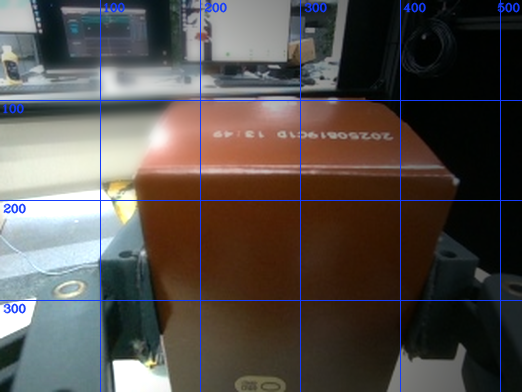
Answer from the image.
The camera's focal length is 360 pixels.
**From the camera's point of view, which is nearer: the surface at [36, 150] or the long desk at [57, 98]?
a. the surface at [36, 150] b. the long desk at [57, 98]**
b

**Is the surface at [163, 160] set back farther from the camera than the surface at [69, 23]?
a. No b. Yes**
a

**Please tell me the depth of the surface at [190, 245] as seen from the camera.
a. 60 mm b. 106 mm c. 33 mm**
a

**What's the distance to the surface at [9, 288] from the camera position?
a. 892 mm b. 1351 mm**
b

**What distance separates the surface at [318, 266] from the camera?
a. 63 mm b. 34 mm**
a

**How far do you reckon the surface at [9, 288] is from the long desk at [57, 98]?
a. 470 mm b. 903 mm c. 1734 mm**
b

